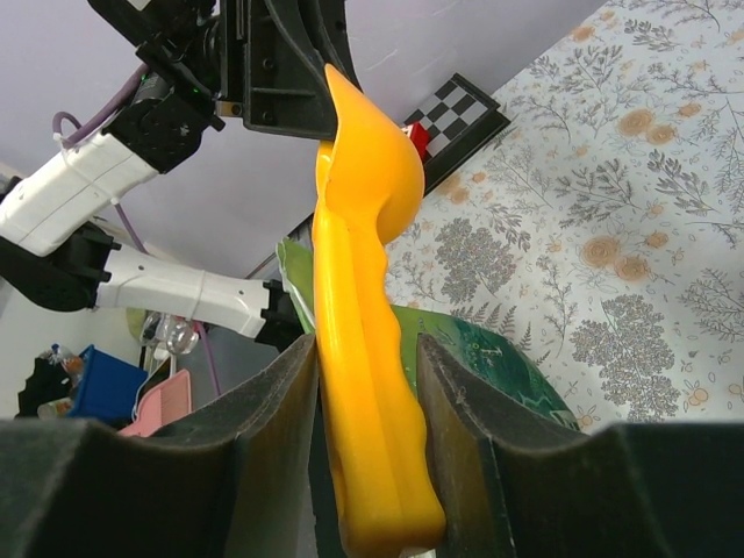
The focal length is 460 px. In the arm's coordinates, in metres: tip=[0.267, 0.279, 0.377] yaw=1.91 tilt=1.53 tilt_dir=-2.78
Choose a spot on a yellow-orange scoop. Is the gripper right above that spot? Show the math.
Yellow-orange scoop: pixel (370, 173)
Where the gripper would land: (368, 342)
Offset right in the image ~ 0.011 m
Offset up in the image ~ 0.063 m
Image right, in the arm's axes = (cos(yaw), sin(yaw)) = (cos(1.91), sin(1.91)) = (-0.333, 0.943)
Image up, in the arm's axes = (-sin(yaw), cos(yaw)) = (-0.943, -0.333)
Move = offset right * image right + offset up * image up = 0.011 * (-0.333, 0.943) + 0.063 * (-0.943, -0.333) = (-0.063, -0.011) m
Goal = tip + move = (0.267, 0.279) + (-0.063, -0.011) = (0.204, 0.268) m
Distance to move = sqrt((-0.063)**2 + (-0.011)**2) = 0.064 m
Lined up (within 0.02 m)? 0.064 >= 0.02, so no
